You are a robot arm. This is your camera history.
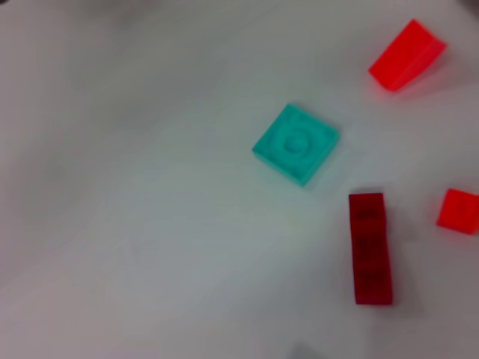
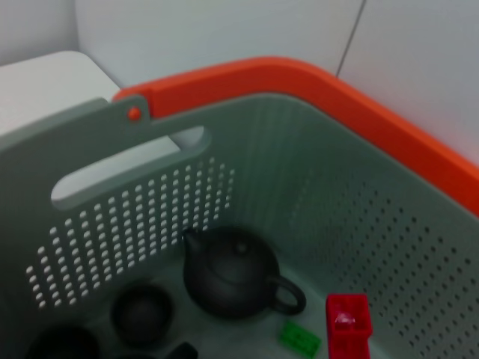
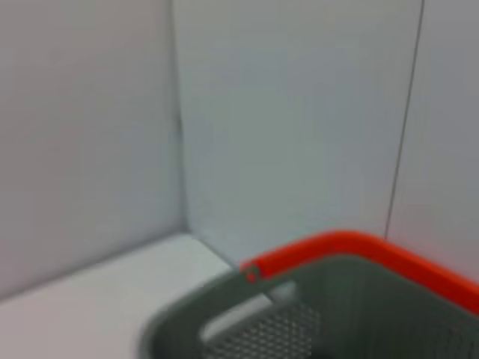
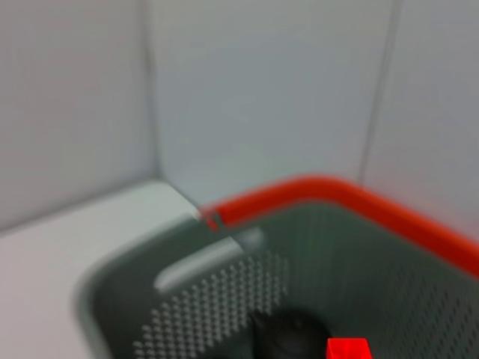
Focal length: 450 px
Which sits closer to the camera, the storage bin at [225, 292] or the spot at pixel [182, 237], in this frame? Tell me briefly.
The spot at pixel [182, 237].
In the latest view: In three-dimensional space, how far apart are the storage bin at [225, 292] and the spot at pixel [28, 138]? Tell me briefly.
Looks like 0.360 metres.
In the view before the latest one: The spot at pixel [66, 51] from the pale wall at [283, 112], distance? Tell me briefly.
Around 0.283 metres, point to point.
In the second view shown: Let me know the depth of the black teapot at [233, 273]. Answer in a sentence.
The camera is 0.359 metres from the black teapot at [233, 273].
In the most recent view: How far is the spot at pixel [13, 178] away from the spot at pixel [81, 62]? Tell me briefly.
About 0.185 metres apart.
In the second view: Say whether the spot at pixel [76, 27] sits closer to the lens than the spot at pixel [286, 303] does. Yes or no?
no
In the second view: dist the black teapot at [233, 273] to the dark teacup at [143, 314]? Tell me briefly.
Close to 0.080 metres.
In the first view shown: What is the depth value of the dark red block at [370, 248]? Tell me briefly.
About 0.206 metres.
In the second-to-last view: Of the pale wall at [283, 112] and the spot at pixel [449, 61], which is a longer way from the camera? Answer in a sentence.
The pale wall at [283, 112] is farther.
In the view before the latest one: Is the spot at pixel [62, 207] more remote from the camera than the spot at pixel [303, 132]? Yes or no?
yes
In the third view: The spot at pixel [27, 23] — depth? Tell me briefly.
Roughly 0.533 metres from the viewpoint.
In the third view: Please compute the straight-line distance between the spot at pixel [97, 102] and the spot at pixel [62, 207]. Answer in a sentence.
My estimate is 0.161 metres.
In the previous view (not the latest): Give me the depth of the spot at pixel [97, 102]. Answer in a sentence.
The camera is 0.619 metres from the spot at pixel [97, 102].
